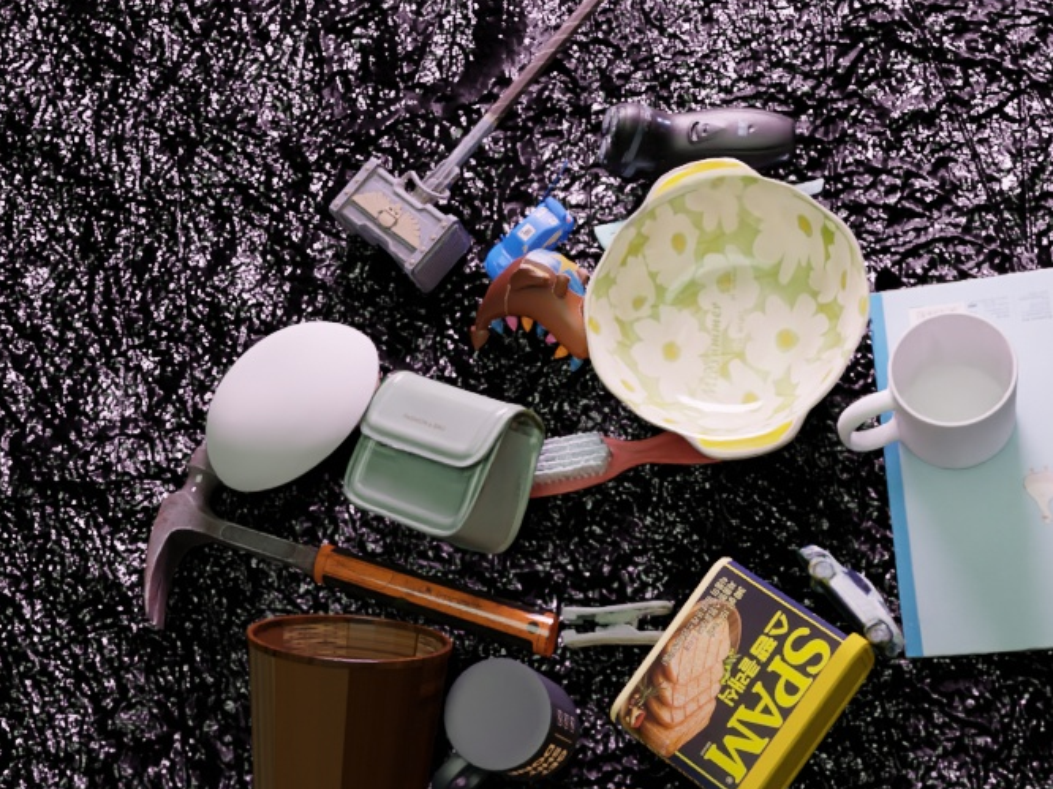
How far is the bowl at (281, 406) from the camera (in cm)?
105.3
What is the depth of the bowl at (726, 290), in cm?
99.6
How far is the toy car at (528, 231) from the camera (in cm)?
106.4
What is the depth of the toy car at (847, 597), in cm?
92.6
